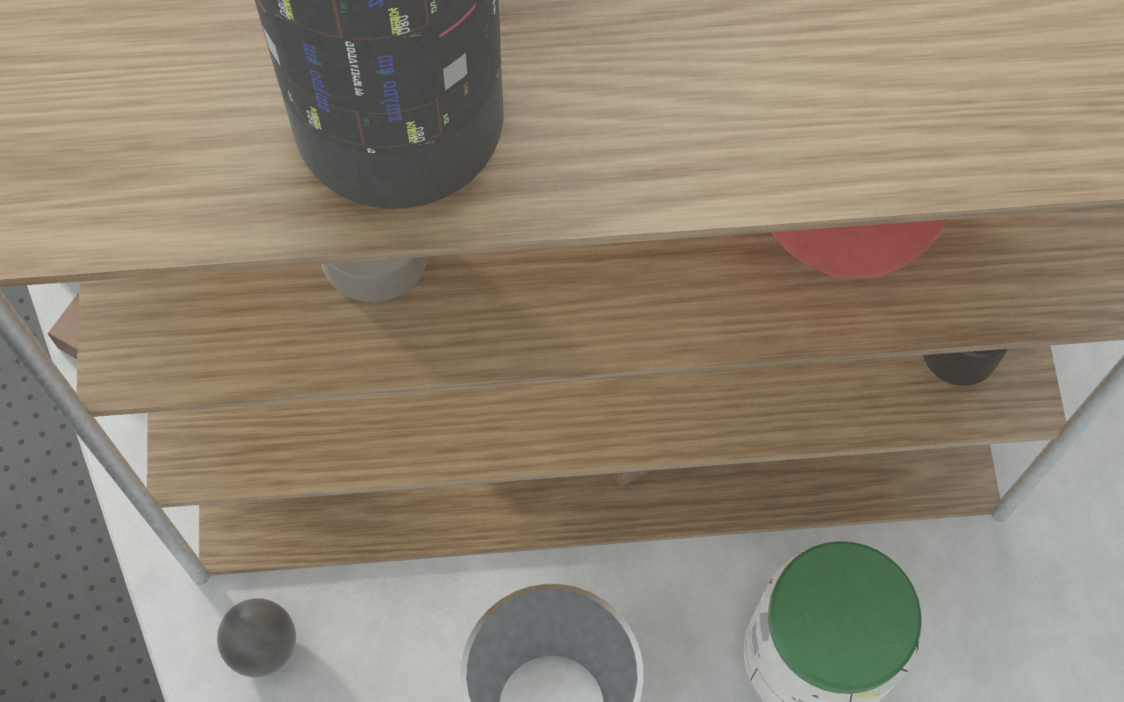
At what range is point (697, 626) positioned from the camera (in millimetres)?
944

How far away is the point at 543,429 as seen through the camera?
0.841m

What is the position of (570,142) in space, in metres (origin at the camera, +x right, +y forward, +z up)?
(0.003, 0.600, 0.074)

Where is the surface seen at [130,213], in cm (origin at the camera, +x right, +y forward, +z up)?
(-15.1, 58.8, 4.8)

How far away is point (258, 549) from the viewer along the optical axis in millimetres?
953

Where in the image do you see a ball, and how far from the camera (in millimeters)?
(256, 637), 898 millimeters

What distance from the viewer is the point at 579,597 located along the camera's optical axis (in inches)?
33.51

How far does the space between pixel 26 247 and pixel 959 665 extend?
580 millimetres

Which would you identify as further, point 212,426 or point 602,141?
point 212,426

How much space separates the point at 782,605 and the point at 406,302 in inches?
10.32

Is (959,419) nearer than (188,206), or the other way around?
(188,206)

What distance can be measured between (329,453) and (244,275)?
5.50 inches

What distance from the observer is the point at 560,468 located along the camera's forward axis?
83.3 centimetres

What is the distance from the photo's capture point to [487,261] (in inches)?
28.68

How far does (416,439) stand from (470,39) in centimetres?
35.4

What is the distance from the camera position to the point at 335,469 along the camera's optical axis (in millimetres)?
832

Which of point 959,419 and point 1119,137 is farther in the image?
point 959,419

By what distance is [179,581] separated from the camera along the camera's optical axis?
3.123 feet
